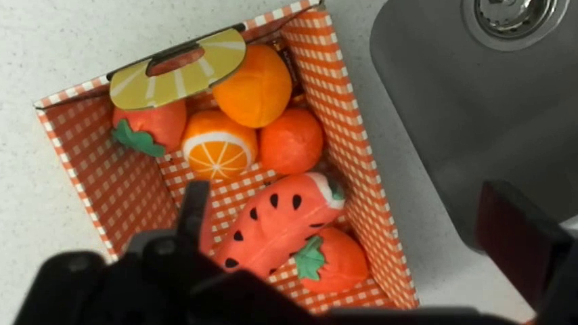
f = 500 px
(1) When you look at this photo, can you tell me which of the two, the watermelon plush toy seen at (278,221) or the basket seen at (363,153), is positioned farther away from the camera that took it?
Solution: watermelon plush toy
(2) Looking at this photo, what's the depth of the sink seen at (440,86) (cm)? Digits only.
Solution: 41.3
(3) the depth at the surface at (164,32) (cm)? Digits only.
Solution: 36.6
